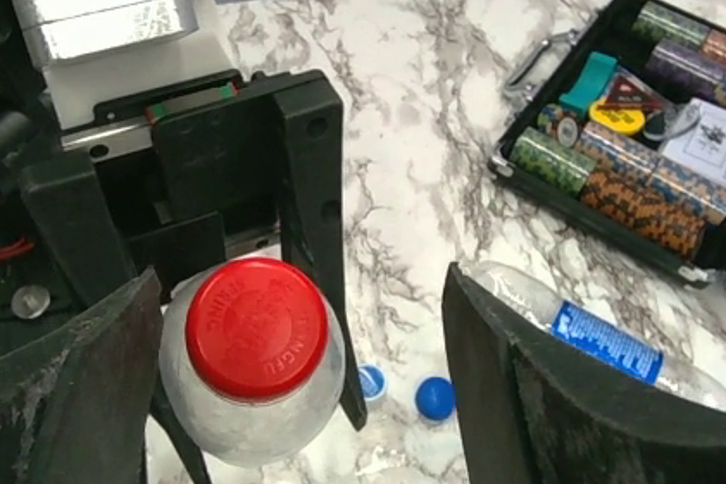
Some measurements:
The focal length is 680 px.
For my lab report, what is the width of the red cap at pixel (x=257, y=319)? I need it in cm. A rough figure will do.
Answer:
3 cm
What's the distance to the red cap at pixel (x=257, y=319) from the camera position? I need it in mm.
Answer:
145 mm
